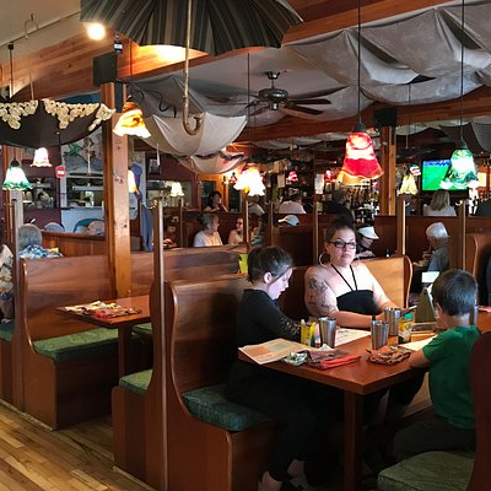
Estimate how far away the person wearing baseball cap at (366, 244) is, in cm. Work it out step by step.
Edges: (368, 225), (367, 258)
True size ≈ 36.1 cm
Apparent size = sqrt((368 - 367)^2 + (258 - 225)^2) = 33 px
Focal length ≈ 610 px
Depth = focal length * true size / apparent size = 610 * 36.1 / 33 = 667.3 cm
